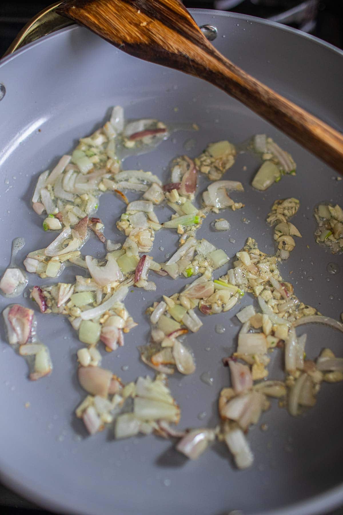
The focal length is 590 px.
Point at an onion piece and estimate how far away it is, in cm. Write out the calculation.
Pixel: (137, 176)
Opposite edges: (116, 174), (160, 179)
Apparent size = √((160 - 116)² + (179 - 174)²) = 44 px
Actual size ≈ 3.0 cm
Depth = focal length × actual size / apparent size = 590 × 3.0 / 44 = 40.2 cm
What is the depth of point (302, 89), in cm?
42.7
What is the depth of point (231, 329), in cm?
35.9
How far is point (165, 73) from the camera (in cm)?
43.7
